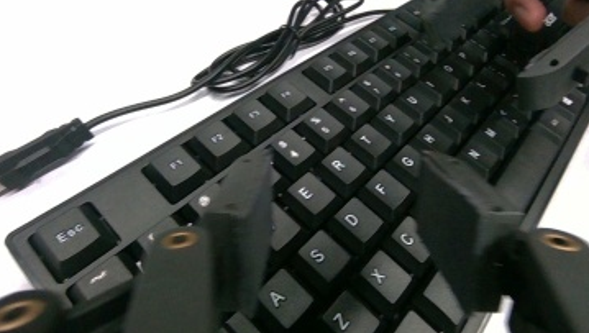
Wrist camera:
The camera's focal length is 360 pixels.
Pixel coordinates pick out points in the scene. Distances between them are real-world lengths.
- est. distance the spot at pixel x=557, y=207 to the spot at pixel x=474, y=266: 13.1 cm
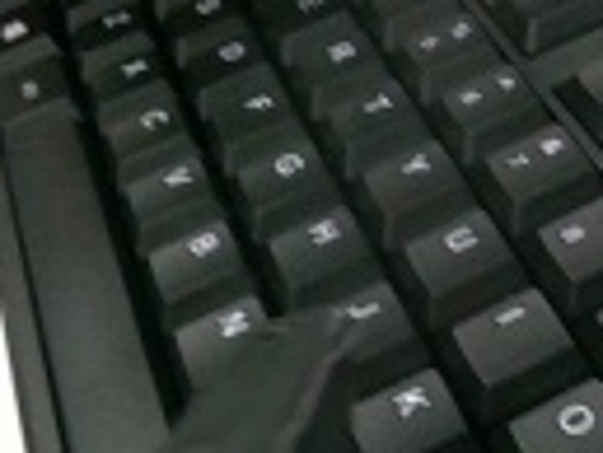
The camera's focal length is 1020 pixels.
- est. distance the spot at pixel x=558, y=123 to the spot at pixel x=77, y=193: 9.0 cm
